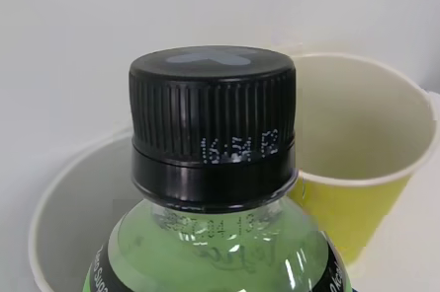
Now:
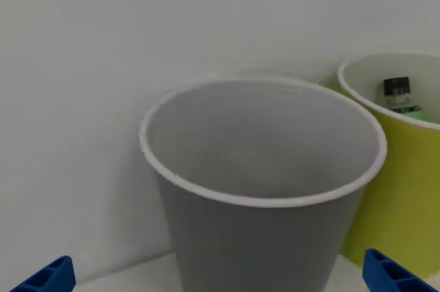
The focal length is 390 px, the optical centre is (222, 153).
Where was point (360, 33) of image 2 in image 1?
[258, 46]
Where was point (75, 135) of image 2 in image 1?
out of view
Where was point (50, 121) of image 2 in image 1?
out of view
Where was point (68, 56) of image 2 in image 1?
out of view
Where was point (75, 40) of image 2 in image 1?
out of view
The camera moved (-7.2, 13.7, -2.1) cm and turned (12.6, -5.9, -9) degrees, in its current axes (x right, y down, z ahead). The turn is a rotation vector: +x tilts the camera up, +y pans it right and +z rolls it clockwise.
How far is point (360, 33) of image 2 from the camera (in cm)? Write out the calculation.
Match in image 1: (258, 46)
Lens distortion: small
Corrected for the turn = (258, 46) rotated by (-12.6, 5.9, 9) degrees = (307, 143)
Parallax in y = 143 - 33 = 110 px
Pixels from centre = 143 - 153 = -10 px
Depth = (focal length × move down - pixels from centre × move ahead) / parallax = (390 × 13.7 - (-10) × (-2.1)) / 110 = (5343 - 21) / 110 = 5322 / 110 = 48.4 cm
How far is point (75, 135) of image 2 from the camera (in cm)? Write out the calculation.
Match in image 1: out of view, so can't triangulate
Depth ≈ 37.2 cm
